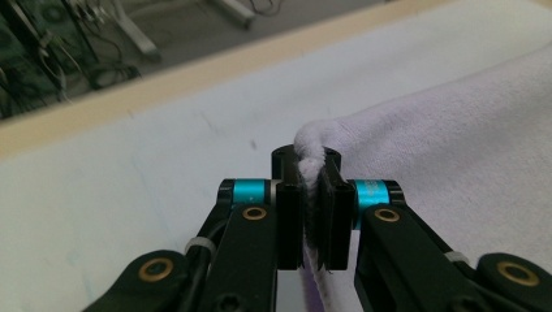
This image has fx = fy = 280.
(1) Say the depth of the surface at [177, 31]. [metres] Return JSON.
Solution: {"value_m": 1.526}
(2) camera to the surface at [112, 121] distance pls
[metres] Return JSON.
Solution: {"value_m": 0.257}
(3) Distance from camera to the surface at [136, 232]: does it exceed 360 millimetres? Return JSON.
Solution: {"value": false}
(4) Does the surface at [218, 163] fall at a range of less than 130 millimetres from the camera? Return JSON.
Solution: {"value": false}
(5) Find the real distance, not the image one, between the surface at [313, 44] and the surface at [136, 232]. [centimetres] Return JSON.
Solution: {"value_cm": 28.2}
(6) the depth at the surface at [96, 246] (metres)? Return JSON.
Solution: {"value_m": 0.187}
